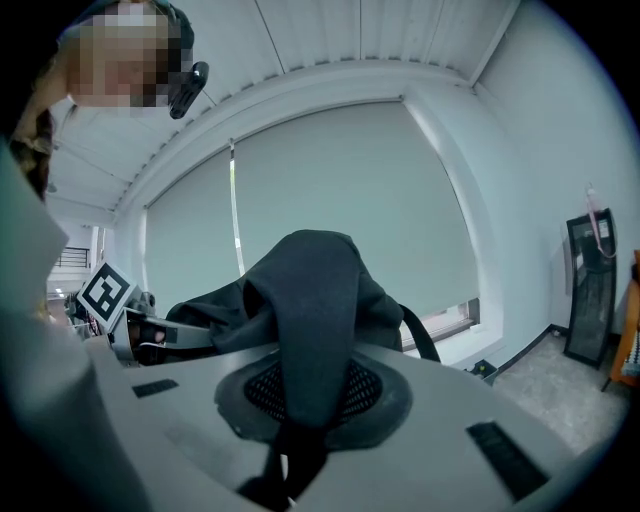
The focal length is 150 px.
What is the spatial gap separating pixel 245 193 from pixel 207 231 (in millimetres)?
455

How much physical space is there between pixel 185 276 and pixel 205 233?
46.0 centimetres

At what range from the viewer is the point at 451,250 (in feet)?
2.696

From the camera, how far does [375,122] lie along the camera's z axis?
935 mm

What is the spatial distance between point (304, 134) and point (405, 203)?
0.935 m

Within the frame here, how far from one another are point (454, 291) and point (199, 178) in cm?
230.3

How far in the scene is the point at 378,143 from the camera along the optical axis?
0.925 meters

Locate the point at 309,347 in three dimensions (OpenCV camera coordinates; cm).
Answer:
(-0.6, 4.5, 7.0)

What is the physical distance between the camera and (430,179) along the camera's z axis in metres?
0.862

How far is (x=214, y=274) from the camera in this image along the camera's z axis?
1.049 m

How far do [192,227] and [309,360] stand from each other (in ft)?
5.165

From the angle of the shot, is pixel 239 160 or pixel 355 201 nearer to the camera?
pixel 355 201

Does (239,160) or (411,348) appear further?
(239,160)

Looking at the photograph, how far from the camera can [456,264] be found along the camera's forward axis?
2.660 ft

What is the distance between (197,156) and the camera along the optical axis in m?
1.075

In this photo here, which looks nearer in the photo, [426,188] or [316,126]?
[426,188]

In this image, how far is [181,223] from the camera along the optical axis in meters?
1.129

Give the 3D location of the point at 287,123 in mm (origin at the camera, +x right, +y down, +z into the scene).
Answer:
(-284, -1157, 1030)

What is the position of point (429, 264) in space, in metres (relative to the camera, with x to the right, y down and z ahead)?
(0.696, 0.042, 0.844)

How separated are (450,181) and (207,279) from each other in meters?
2.028

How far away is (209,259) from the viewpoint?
106.0 centimetres
